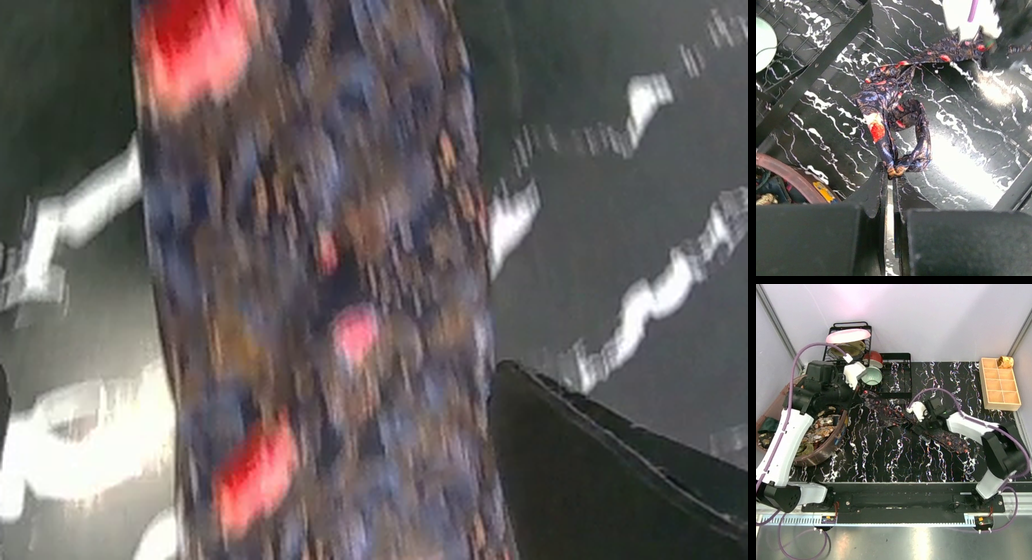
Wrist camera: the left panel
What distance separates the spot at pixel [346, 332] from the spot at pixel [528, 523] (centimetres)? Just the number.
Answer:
5.2
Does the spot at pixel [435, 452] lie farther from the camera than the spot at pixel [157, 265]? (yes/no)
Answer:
yes
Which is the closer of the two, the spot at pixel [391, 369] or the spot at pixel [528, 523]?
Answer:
spot at pixel [528, 523]
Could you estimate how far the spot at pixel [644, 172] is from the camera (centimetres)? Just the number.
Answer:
17.9
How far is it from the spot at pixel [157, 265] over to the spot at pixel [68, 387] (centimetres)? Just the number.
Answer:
3.2
